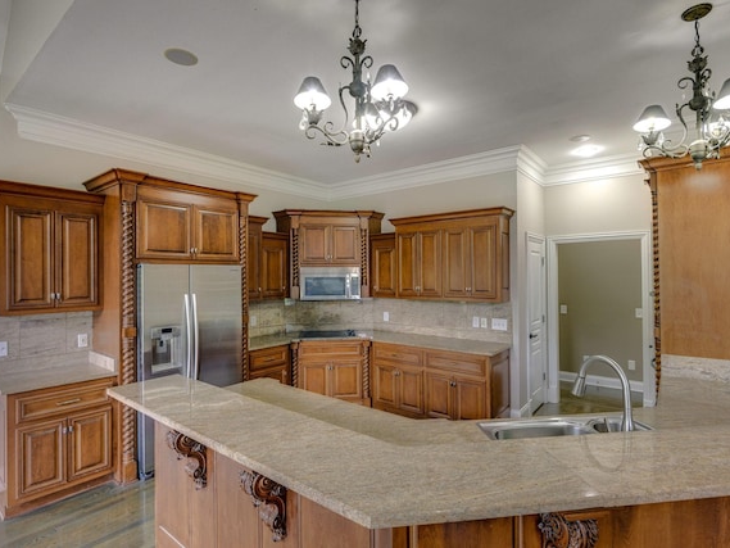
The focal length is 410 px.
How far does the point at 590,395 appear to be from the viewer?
18.3 feet

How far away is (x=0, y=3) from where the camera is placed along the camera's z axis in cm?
299

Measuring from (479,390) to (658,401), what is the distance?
1.83 meters

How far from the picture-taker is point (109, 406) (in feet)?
10.8

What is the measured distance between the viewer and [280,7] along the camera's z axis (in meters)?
2.04

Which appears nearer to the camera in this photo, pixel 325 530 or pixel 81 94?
pixel 325 530

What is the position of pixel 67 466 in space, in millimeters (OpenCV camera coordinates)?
(-2229, 1443, 3085)

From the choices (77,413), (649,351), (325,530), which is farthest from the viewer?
(649,351)

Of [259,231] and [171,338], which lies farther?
[259,231]

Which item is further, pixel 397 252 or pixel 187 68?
pixel 397 252

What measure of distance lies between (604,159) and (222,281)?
4.33 m

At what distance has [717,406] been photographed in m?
2.11

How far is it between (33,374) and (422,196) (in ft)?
13.8

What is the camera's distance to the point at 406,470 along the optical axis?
111 cm

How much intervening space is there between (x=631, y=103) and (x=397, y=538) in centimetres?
349

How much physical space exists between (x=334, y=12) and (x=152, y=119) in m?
2.21

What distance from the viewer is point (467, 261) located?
4387 millimetres

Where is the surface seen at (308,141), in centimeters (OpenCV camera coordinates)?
(-57, -134, 413)

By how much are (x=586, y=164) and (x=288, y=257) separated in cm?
374

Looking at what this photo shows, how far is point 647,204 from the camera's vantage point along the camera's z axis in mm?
4357

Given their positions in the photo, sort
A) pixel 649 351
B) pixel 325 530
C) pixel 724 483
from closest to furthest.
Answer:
pixel 724 483 < pixel 325 530 < pixel 649 351

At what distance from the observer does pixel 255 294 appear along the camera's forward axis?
4703mm

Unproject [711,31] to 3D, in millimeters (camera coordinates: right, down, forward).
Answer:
(1923, -1346, 2208)
